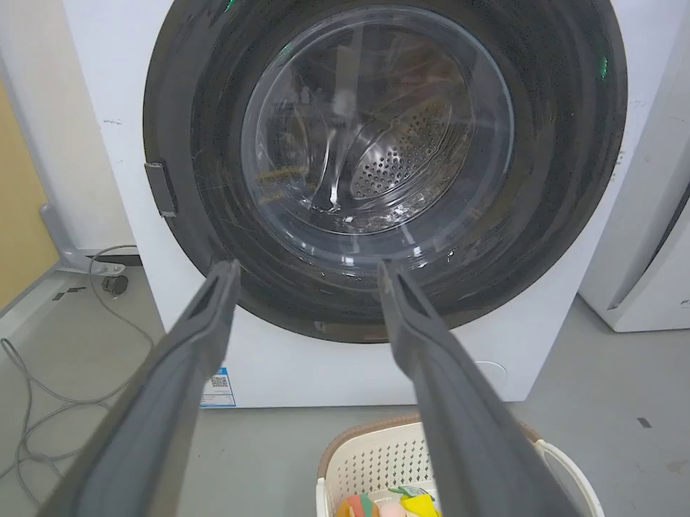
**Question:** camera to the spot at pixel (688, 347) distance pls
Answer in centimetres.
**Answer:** 80.4 cm.

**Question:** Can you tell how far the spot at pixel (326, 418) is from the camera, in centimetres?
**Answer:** 64.0 cm.

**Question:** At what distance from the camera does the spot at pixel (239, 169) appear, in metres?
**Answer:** 0.395 m.

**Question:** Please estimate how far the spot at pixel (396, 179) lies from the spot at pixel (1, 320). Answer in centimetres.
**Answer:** 100.8 cm.

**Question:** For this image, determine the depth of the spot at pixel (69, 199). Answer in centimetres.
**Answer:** 92.7 cm.

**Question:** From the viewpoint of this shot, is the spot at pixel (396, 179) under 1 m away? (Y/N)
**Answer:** Y.

